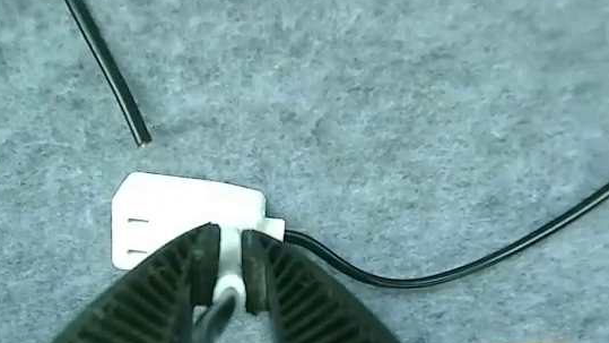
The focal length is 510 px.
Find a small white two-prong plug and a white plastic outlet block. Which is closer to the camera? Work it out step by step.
Small white two-prong plug: pixel (224, 288), depth ≈ 11.7 cm
White plastic outlet block: pixel (177, 209), depth ≈ 16.5 cm
Depths: 11.7 < 16.5
Closer to the camera: small white two-prong plug
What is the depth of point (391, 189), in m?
0.174
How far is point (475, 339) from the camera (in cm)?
19.3
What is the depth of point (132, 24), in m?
0.158
